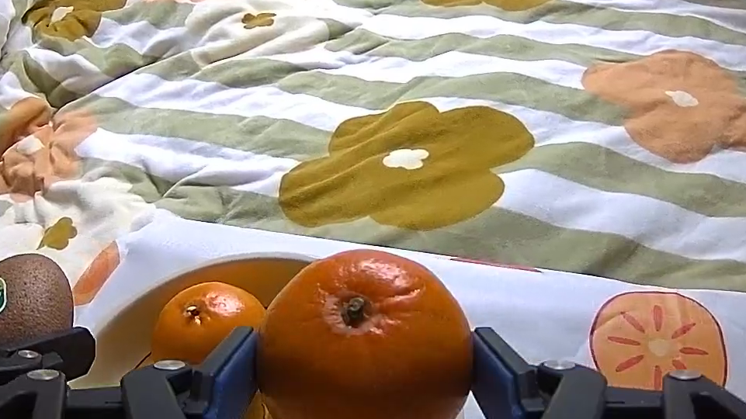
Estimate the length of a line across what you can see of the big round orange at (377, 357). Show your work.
Real span ≈ 4.7 cm
Edges: (258, 357), (472, 357)
Span in pixels = 472 - 258 = 214 px
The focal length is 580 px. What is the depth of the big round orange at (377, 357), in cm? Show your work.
Depth = focal length · real span / span in pixels = 580 · 4.7 / 214 = 12.7 cm
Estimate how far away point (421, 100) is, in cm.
77.2
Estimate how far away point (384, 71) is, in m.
0.866
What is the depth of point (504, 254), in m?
0.559
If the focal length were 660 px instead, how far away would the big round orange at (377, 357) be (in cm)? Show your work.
Depth = focal length · real span / span in pixels = 660 · 4.7 / 214 = 14.5 cm
